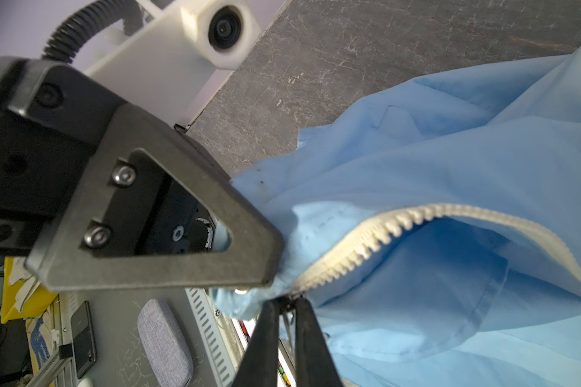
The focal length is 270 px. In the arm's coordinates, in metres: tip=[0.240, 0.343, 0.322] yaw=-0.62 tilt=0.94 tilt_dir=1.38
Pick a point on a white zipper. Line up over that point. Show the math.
White zipper: pixel (341, 261)
Spot straight below the gripper: (282, 315)
Error right in the image ~ 0.023 m
Error up in the image ~ 0.016 m
Image right, in the arm's axes = (cos(yaw), sin(yaw)) = (cos(-0.62), sin(-0.62)) = (0.814, -0.581)
Image up, in the arm's axes = (-sin(yaw), cos(yaw)) = (0.581, 0.814)
Move = error right * image right + error up * image up = 0.023 * (0.814, -0.581) + 0.016 * (0.581, 0.814) = (0.028, 0.000) m
Target = tip + move = (0.240, 0.343) + (0.028, 0.000) = (0.268, 0.343) m
Length of the move = sqrt(0.028**2 + 0.000**2) = 0.028 m
Lined up already (within 0.02 m)? 0.028 >= 0.02, so no
